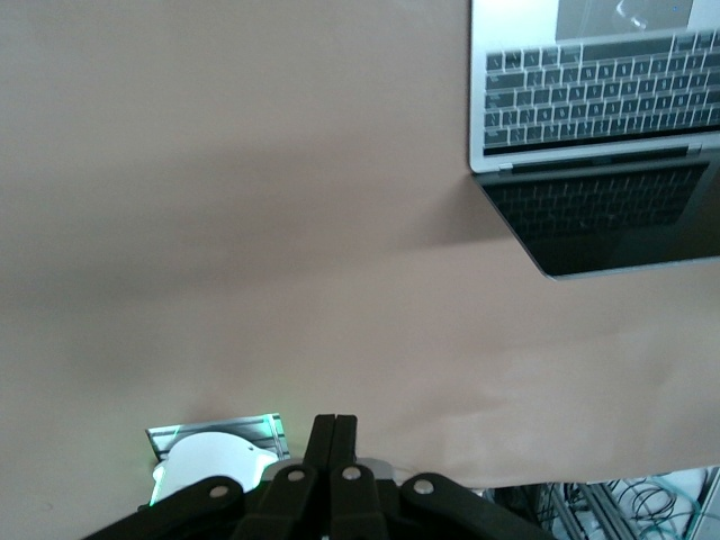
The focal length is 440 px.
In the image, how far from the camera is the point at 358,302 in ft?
1.84

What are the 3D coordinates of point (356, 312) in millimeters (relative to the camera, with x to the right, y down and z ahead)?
(-10, 48, 568)

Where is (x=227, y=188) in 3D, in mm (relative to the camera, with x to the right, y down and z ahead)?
(-150, -95, 480)

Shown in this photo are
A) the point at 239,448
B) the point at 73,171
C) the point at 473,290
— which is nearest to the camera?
the point at 73,171

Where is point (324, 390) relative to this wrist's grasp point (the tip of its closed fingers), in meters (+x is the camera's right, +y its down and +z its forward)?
(-0.046, 0.104, 0.462)

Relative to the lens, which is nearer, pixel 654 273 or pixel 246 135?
pixel 246 135

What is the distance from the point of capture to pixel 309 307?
0.56 metres

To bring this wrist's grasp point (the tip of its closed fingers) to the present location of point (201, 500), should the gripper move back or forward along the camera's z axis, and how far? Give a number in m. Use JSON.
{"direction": "back", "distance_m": 0.059}

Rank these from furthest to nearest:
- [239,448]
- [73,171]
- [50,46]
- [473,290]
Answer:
[239,448]
[473,290]
[73,171]
[50,46]

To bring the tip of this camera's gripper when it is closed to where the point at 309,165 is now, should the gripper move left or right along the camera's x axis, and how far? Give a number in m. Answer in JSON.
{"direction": "left", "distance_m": 0.048}

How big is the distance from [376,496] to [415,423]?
23.50 inches

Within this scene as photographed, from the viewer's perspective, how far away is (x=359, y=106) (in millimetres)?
451

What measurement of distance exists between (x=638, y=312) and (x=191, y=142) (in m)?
0.61

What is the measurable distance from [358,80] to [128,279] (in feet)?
1.16

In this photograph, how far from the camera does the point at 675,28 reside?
1.430 ft

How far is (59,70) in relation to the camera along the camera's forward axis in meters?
0.41

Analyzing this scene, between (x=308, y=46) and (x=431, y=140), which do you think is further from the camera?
(x=431, y=140)

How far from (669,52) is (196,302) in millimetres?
595

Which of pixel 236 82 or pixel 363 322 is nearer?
pixel 236 82

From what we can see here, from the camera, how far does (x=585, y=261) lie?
0.34m

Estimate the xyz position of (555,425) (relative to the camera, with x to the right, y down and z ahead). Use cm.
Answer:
(31.0, 24.4, 70.0)

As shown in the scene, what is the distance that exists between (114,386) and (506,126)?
602mm

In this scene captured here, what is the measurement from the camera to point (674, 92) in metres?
0.47

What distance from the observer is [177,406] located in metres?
0.62

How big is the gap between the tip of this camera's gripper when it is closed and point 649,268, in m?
0.28

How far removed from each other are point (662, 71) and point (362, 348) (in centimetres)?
46.6

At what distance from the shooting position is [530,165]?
1.615 feet
